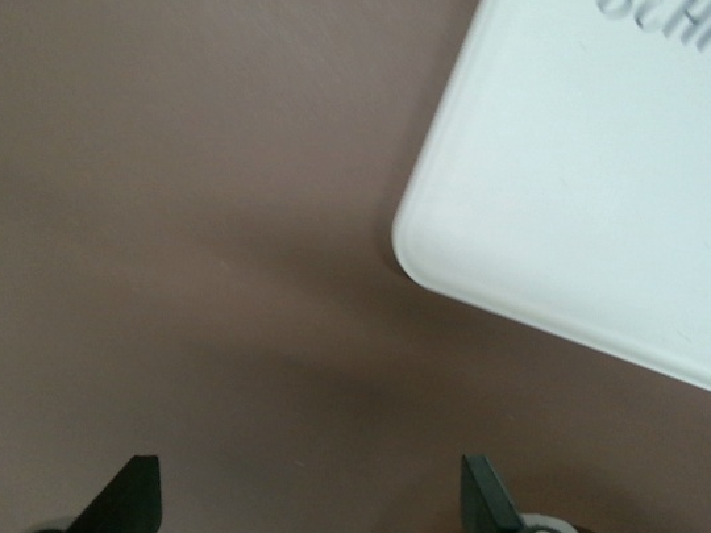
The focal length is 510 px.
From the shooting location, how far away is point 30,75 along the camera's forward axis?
299 mm

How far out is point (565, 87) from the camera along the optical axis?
0.302m

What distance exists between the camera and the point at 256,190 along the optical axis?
0.317 meters

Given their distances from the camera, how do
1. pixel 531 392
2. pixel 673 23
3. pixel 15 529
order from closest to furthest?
pixel 673 23 → pixel 531 392 → pixel 15 529

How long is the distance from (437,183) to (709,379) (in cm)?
23.0

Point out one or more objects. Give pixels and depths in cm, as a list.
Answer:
- cream tray (577, 187): 31.5 cm

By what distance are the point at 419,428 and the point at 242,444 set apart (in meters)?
0.126

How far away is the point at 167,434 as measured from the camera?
0.358 metres

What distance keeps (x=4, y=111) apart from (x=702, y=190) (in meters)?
0.430

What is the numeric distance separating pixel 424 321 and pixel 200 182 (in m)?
0.169

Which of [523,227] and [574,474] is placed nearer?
[523,227]

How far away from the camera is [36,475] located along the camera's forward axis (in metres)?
0.365

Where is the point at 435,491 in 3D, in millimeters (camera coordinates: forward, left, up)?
(369, -58, -164)

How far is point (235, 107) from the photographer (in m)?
0.305

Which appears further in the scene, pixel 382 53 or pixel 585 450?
pixel 585 450

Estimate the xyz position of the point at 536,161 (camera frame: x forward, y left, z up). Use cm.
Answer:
(31.1, -11.0, 6.4)

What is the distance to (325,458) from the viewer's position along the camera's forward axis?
36.3 cm

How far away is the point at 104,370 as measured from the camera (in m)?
0.346
